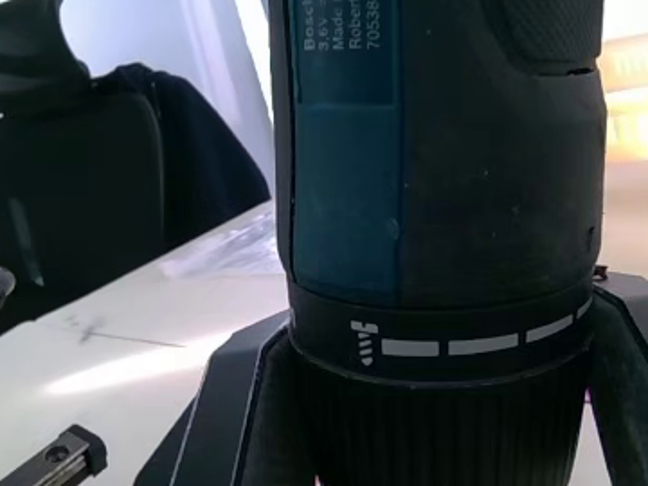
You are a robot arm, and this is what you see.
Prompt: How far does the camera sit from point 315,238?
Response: Somewhere near 3.1 inches.

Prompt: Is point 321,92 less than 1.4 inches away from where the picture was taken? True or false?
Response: false

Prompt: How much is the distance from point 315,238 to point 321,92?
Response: The distance is about 0.6 inches.

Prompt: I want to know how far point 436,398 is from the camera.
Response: Looks like 3.0 inches.

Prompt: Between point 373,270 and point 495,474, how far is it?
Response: ~1.1 inches

